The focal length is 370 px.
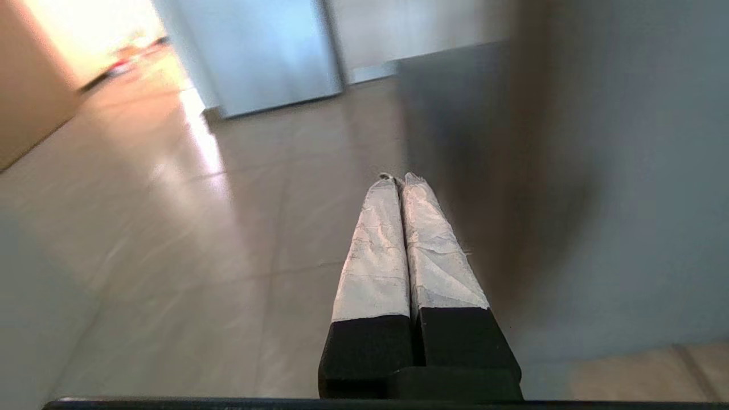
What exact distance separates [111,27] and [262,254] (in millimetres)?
3511

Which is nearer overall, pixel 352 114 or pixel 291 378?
pixel 291 378

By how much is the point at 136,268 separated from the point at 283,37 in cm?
119.3

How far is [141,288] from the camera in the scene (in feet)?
3.612

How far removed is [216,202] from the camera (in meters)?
1.399

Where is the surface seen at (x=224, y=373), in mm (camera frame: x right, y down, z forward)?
(-323, 373, 846)

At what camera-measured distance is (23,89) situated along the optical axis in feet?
7.177

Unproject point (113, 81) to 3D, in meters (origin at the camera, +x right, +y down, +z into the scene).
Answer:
(-2.073, -1.062, 3.026)

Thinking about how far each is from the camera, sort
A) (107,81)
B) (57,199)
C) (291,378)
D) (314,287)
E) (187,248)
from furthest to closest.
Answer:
(107,81)
(57,199)
(187,248)
(314,287)
(291,378)

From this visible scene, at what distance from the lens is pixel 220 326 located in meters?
0.953

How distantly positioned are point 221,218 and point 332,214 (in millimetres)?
405

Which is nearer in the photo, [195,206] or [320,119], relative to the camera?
[195,206]

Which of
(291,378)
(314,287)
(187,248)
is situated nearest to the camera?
(291,378)

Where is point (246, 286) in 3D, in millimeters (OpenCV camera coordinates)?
(-335, 213, 1045)

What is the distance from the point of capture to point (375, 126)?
5.453 feet

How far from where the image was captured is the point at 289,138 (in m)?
1.709

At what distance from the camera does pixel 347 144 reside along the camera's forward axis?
1.575 meters

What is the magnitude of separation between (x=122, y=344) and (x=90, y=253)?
49.3 cm

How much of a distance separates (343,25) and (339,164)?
0.820m

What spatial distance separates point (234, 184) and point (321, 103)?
71.8cm

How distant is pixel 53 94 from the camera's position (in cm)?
238.1

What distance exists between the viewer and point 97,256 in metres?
1.254
